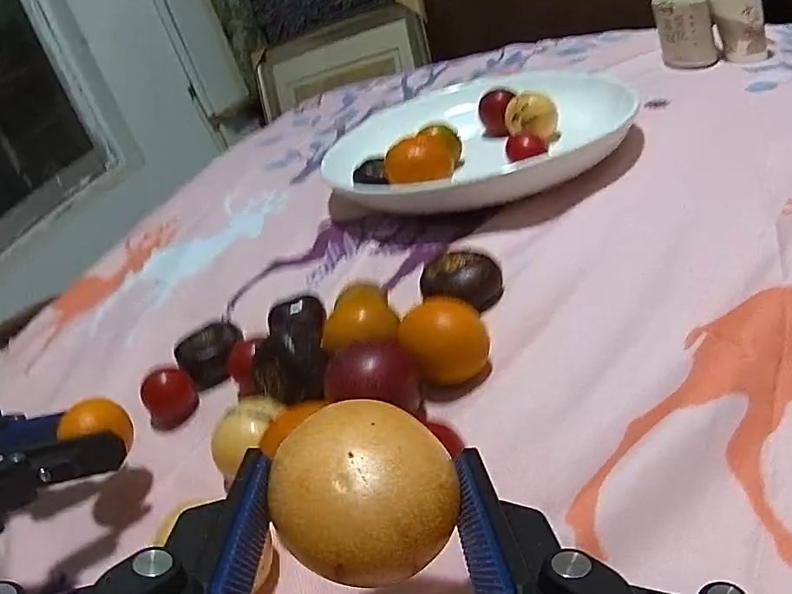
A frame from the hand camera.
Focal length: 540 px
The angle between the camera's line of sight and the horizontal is 31 deg.
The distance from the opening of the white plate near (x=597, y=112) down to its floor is 0.030 m.
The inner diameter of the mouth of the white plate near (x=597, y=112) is 0.246 m.
